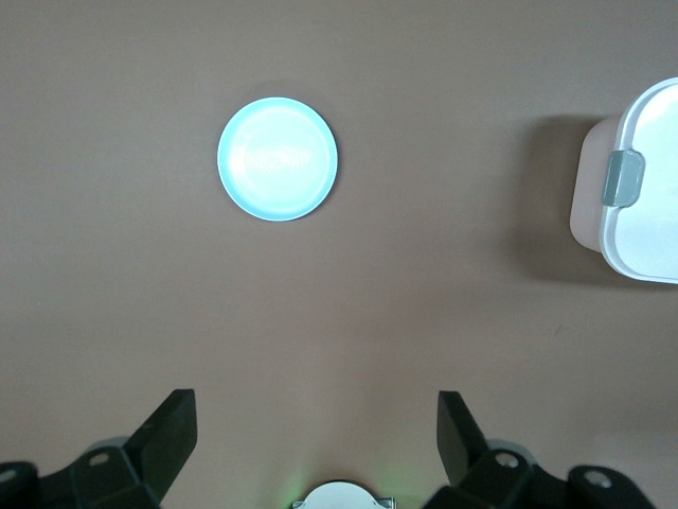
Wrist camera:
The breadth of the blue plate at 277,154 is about 18.4 centimetres.
